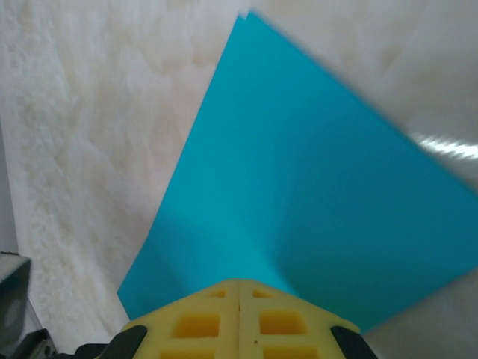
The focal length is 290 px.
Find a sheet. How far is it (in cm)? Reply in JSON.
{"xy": [299, 187], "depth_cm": 9.3}
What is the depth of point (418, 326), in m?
0.07
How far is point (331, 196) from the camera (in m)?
0.09
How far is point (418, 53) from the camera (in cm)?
6.6
